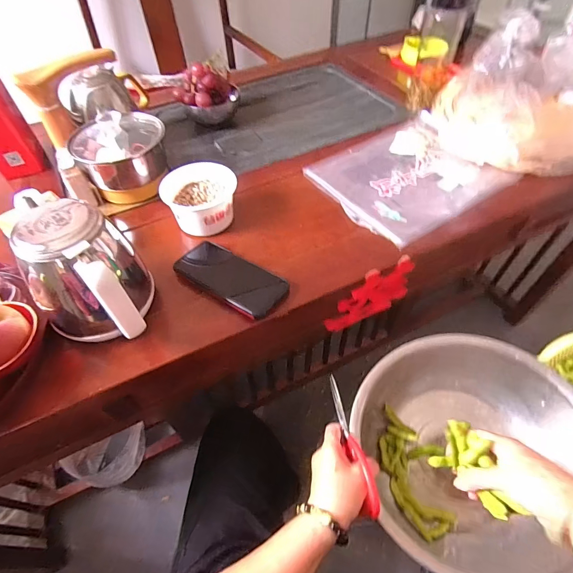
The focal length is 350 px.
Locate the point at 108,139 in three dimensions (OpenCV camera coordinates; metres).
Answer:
(-0.315, -0.259, 0.614)

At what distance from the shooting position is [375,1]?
214.4cm

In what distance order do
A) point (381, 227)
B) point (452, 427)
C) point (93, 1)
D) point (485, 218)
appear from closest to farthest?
1. point (452, 427)
2. point (381, 227)
3. point (485, 218)
4. point (93, 1)

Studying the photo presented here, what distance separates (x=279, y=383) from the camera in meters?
1.079

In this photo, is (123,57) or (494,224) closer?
(494,224)

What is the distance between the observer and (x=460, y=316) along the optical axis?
4.573 ft

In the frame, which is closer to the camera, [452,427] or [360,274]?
[452,427]

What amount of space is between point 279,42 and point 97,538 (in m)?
2.170

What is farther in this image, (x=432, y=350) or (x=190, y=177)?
(x=190, y=177)

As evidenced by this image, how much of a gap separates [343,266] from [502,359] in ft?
0.783

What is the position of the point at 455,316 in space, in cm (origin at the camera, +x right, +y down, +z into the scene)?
(64.8, 11.5, 139.8)

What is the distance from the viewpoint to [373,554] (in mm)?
884

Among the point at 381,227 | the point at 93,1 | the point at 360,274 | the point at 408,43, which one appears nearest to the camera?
the point at 360,274

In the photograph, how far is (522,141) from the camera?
599 mm

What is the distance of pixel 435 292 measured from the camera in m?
1.400

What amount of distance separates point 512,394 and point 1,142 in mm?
957

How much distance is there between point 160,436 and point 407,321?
868 mm

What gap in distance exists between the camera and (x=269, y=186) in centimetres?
65.0

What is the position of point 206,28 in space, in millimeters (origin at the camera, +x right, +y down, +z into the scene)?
(-370, -1177, 1638)

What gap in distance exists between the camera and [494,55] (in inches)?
21.96

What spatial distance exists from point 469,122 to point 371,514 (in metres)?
0.649

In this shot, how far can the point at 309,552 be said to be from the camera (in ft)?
1.108

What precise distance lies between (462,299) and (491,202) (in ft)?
2.688
